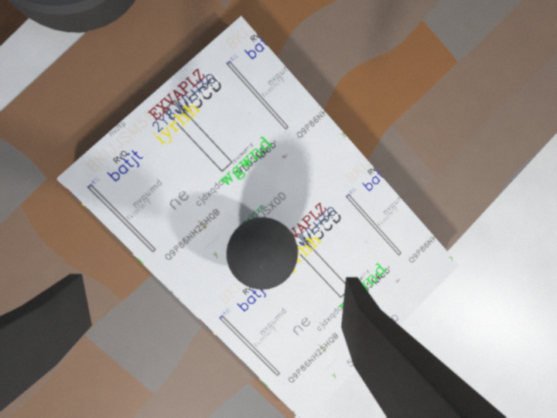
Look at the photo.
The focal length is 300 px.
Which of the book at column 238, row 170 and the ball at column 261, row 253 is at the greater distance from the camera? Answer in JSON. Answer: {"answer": "book"}
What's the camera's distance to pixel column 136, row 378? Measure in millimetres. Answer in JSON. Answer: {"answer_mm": 194}
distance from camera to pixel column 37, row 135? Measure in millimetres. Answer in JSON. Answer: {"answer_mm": 183}
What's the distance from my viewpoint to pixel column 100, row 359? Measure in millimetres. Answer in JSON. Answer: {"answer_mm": 191}
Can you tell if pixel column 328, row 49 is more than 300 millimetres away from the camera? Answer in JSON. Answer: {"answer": false}
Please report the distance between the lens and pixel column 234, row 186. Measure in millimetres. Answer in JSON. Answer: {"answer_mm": 182}
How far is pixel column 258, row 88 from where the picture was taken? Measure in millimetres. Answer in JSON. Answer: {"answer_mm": 182}
